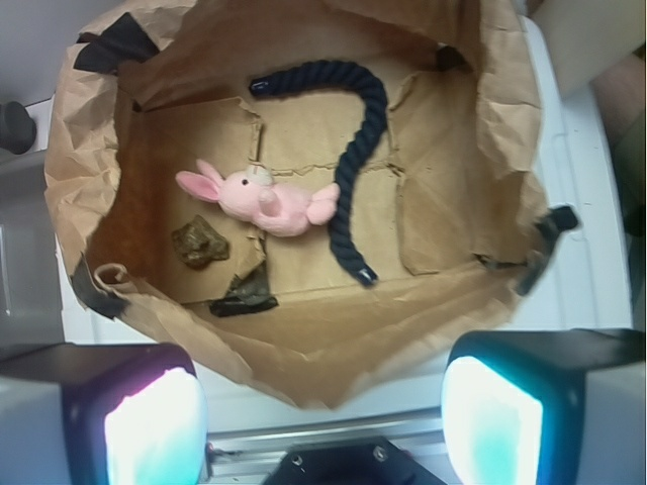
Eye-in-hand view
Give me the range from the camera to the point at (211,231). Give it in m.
It's about 0.237 m away.
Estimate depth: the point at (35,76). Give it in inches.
About 10.1 in from the camera.
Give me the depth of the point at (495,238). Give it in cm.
Close to 22.1 cm.
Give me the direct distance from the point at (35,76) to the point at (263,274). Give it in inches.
Roughly 10.2 in.
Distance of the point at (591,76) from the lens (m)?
About 0.210 m.
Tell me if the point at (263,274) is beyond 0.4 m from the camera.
no
